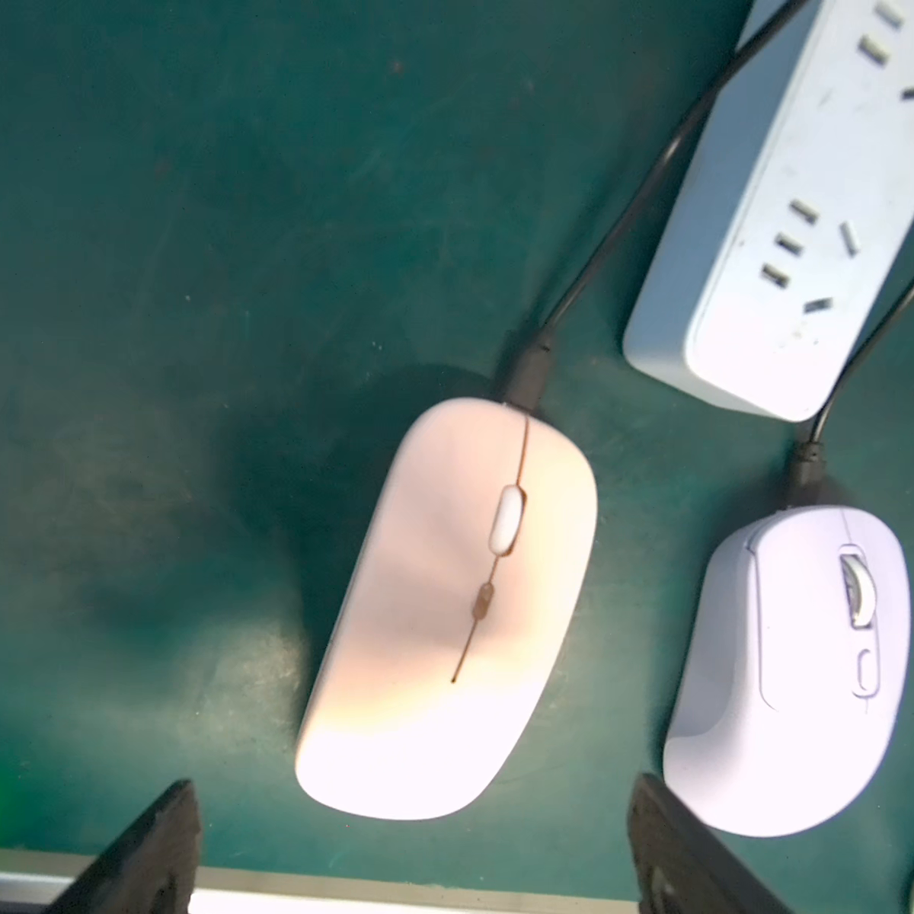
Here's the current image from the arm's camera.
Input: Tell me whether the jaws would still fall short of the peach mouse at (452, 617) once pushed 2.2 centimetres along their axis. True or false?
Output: True
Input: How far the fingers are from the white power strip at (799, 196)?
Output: 14 centimetres
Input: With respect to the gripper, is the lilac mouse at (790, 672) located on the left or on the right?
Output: Right
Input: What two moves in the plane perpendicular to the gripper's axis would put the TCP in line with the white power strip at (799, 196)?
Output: 8 centimetres right, 9 centimetres up
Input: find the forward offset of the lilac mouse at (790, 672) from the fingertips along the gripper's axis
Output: 4 centimetres
